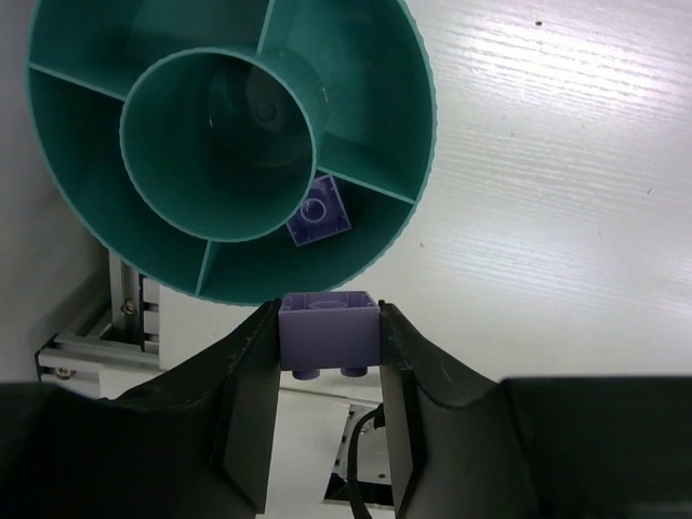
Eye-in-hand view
> From the fingertips, how far forward (along the gripper axis) is the round teal container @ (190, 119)?
85 mm
> How far the fingers are from the pale purple lego @ (328, 329)?
17 mm
> lateral delta fingertips to the round teal container
Left: 63 mm
